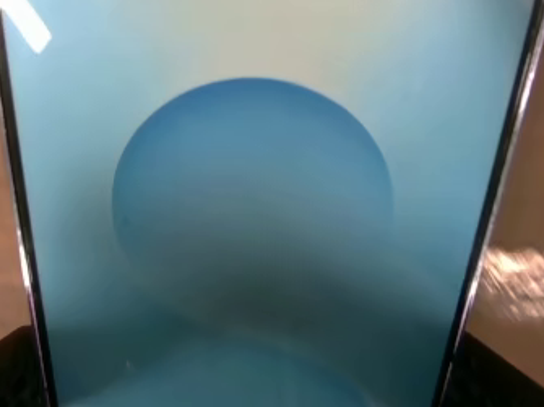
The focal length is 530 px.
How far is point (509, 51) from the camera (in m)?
0.065
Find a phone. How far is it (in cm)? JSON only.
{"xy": [267, 33], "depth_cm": 6.3}
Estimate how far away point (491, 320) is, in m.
0.112
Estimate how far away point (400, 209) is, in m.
0.072
